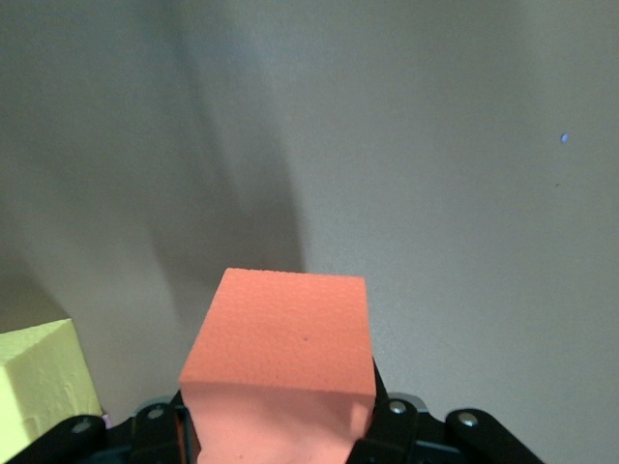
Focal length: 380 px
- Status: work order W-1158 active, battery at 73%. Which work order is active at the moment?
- W-1158
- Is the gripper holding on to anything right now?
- It appears to be holding an orange block between its black fingers.
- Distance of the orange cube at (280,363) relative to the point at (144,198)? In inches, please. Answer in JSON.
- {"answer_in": 5.9}
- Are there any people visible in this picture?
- No, there are no people in view.
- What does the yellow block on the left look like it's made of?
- Soft foam
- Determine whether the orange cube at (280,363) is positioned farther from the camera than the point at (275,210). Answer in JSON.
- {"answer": false}
